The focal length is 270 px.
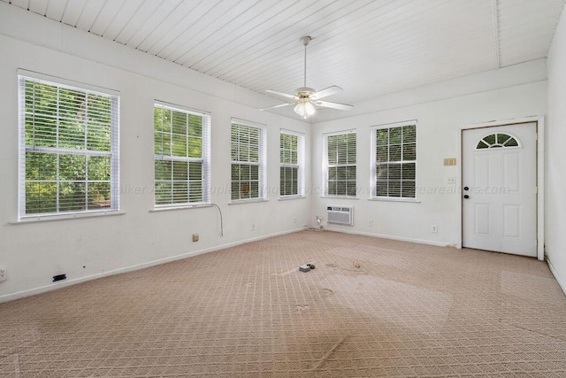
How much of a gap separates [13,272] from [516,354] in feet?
14.6

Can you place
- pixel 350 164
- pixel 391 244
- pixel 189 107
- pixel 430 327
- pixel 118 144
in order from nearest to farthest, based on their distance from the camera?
1. pixel 430 327
2. pixel 118 144
3. pixel 189 107
4. pixel 391 244
5. pixel 350 164

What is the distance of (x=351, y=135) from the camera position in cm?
616

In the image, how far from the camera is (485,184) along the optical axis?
4.57m

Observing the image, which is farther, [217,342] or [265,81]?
[265,81]

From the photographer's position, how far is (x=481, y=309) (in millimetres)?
2523

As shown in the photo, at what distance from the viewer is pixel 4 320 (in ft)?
7.63

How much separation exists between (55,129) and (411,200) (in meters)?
5.61

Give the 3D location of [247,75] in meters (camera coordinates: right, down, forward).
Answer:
(-0.61, -1.93, 4.60)

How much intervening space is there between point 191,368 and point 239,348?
343 millimetres

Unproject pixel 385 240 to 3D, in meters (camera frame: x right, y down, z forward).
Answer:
(2.07, 1.04, 5.48)

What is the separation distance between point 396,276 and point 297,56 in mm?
3260

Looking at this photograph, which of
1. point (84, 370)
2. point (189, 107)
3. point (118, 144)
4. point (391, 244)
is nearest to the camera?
point (84, 370)

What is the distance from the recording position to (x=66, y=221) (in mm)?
3111

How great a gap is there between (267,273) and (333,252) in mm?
1465

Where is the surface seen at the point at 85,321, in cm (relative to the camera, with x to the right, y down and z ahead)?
(-168, 113, 230)

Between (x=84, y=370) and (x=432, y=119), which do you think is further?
(x=432, y=119)

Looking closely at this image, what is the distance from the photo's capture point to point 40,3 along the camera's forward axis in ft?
9.01

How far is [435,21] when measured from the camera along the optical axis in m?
3.01

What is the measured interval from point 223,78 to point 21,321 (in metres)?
4.06

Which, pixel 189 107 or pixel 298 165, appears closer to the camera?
pixel 189 107

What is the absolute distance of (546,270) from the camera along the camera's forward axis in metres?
3.58

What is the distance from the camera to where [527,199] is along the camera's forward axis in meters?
4.20
